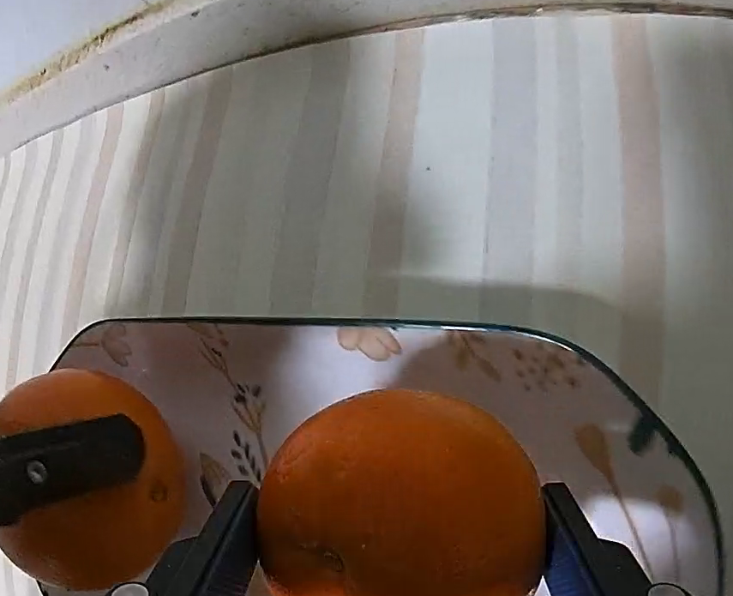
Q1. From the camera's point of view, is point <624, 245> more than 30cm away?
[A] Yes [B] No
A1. [B]

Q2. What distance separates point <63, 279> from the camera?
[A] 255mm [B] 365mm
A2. [A]

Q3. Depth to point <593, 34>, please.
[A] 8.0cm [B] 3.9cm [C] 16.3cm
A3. [C]

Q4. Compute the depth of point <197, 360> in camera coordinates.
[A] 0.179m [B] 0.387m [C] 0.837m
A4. [A]

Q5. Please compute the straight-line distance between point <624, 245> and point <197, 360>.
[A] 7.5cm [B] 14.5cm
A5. [B]

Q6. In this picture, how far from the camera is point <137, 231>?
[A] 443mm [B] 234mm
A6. [B]

